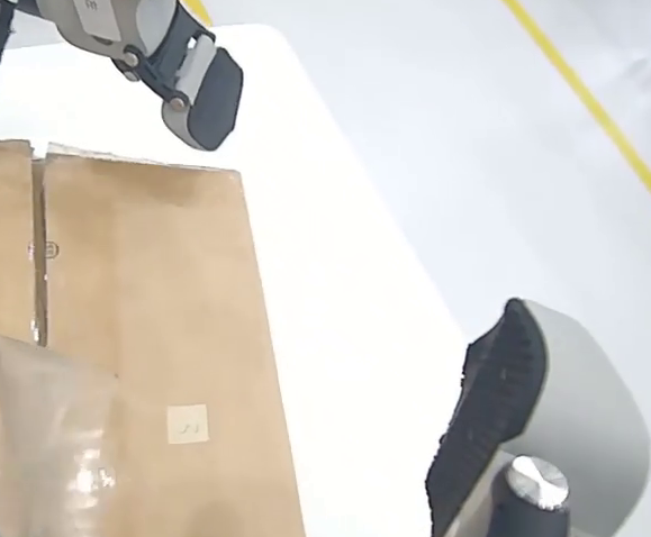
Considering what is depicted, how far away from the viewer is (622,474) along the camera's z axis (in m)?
0.08

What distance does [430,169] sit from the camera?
68.56 inches

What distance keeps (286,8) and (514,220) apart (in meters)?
1.02

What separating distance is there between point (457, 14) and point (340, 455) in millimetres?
2201

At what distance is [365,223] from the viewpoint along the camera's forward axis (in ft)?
1.90

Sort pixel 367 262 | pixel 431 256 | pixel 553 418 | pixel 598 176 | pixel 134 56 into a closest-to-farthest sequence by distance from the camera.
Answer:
pixel 553 418 < pixel 134 56 < pixel 367 262 < pixel 431 256 < pixel 598 176

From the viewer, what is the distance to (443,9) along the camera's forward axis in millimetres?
2231

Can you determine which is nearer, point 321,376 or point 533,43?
point 321,376

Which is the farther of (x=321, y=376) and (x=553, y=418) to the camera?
(x=321, y=376)

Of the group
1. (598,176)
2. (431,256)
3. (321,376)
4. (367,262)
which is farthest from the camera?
(598,176)

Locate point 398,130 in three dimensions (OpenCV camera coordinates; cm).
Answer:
(21.3, -42.6, 176.7)

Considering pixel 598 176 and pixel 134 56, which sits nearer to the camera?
pixel 134 56

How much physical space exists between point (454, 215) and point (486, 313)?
324mm

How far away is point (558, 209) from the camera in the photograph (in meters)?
1.91

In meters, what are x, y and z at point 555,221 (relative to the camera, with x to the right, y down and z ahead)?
(0.737, -0.146, 1.880)

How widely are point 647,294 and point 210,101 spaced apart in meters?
1.95

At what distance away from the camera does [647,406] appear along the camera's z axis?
163.0cm

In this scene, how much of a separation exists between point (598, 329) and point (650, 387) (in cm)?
22.0

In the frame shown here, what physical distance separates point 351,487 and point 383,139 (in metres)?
1.41

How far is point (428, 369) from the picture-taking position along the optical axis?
0.52m

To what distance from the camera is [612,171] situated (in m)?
2.17

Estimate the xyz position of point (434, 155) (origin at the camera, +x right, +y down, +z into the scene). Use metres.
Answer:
(0.326, -0.349, 1.780)

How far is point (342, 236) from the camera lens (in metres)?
0.56
